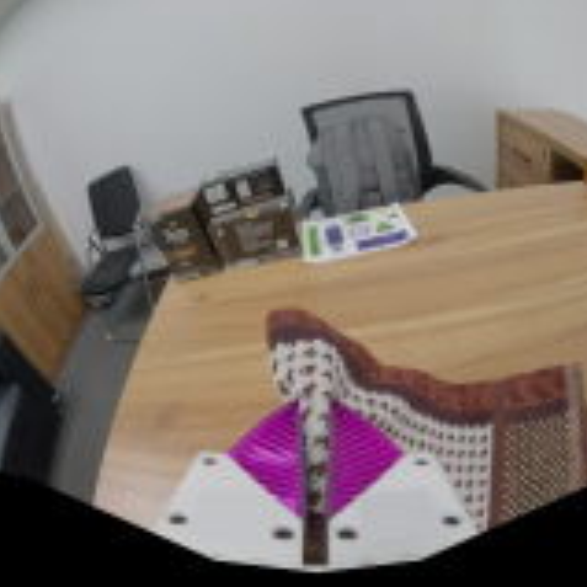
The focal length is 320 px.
Of the spot at (x=145, y=134) and the spot at (x=319, y=42), which one is farther from the camera? Answer in a sentence.

The spot at (x=145, y=134), it's more distant.

The spot at (x=385, y=108) closer than the spot at (x=131, y=175)?

Yes

The spot at (x=138, y=138) — depth? (Unit: inches) Tell me briefly.

Somewhere near 58.0 inches.

Report the point-to-point distance between the spot at (x=319, y=42) and the spot at (x=131, y=175). (Unit: inches) Answer in a sentence.

It's about 47.4 inches.

I'd like the distance from the camera to the spot at (x=500, y=75). (Unit: inches) Answer in a sentence.

The depth is 45.2 inches.

Quick one: depth of the spot at (x=374, y=441)? (Unit: inches) Answer in a sentence.

It's 4.2 inches away.

Determine the distance from the spot at (x=138, y=138) to the spot at (x=145, y=134). (Unit: inches) Answer in a sentence.

It's about 2.0 inches.

Let me check the distance from the spot at (x=385, y=108) to the spot at (x=374, y=441). (Unit: inches) Answer in a sentence.

I'd say 44.7 inches.

